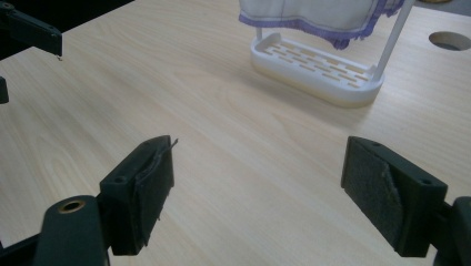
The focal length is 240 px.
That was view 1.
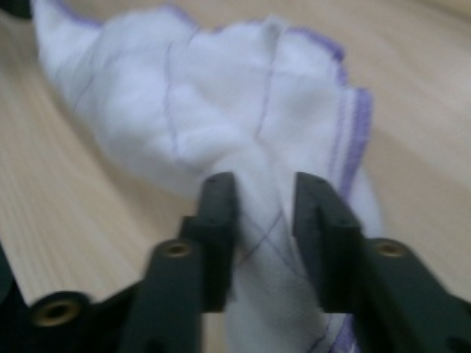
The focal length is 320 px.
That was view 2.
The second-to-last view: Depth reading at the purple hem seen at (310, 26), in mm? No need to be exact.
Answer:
236
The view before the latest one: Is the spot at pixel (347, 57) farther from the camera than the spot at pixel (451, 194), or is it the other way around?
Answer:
spot at pixel (347, 57)
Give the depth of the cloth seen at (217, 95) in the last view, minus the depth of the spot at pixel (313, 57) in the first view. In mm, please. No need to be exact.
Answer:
-140
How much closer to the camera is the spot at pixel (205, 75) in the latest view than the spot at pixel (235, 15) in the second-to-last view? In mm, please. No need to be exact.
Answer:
257
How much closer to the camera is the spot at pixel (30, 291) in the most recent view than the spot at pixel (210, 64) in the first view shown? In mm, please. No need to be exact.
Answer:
196
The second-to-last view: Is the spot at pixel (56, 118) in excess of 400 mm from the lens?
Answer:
Nope.
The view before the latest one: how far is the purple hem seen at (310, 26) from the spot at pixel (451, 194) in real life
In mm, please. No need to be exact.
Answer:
190
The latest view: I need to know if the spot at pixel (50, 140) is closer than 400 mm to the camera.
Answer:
Yep.
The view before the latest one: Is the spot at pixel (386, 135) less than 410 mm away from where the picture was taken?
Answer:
Yep.
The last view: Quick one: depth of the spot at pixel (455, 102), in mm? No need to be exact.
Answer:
179
